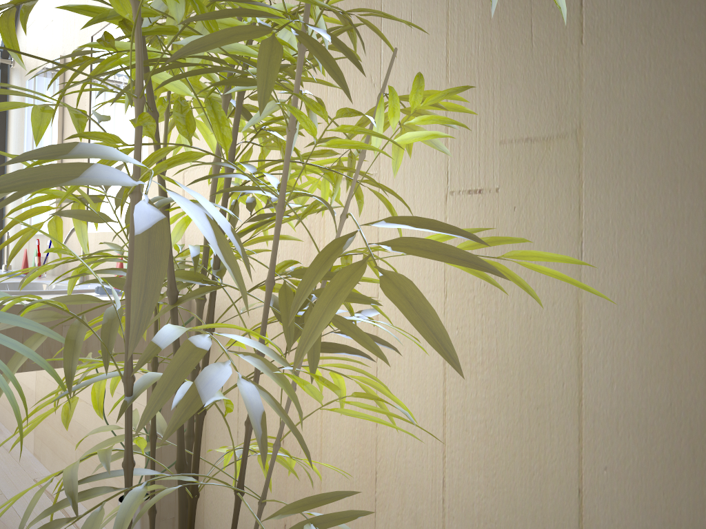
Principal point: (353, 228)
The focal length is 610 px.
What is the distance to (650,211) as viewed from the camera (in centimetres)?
85

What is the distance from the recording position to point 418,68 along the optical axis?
119 centimetres

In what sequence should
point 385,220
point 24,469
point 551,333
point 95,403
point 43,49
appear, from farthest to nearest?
point 43,49
point 24,469
point 551,333
point 95,403
point 385,220

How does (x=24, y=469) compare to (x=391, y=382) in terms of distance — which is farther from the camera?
(x=24, y=469)

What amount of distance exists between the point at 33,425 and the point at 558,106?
2.90 feet

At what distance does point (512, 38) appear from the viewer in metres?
1.03

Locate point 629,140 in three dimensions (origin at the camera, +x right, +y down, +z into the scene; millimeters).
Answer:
(396, -126, 873)

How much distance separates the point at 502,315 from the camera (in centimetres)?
103

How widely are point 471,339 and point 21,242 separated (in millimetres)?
735

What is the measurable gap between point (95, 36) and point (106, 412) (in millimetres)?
1605

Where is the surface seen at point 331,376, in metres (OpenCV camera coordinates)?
(-0.03, 0.22, 0.92)

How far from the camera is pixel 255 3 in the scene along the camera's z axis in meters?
0.49

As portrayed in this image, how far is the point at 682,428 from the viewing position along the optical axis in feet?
2.65

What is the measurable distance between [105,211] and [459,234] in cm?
225

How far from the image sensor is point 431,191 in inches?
45.5

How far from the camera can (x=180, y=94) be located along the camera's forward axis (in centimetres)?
76

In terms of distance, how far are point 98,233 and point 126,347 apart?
2105 mm

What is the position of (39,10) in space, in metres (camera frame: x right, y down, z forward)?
(-1.73, -1.20, 3.36)

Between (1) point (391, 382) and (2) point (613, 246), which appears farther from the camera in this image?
(1) point (391, 382)

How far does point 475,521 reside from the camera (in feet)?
3.46

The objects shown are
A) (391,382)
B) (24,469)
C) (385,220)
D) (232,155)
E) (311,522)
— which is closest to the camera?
(385,220)

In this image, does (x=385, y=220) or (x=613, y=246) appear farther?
(x=613, y=246)

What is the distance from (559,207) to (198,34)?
0.61 metres
